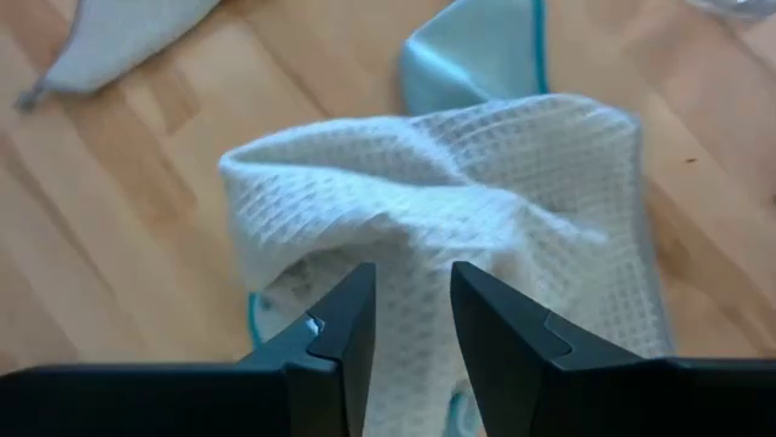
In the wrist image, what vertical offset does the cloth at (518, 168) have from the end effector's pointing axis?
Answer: Approximately 10 millimetres up.
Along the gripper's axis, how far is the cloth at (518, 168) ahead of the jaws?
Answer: Looks like 94 millimetres.
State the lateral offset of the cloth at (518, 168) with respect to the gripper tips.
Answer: For the cloth at (518, 168): 53 millimetres right.
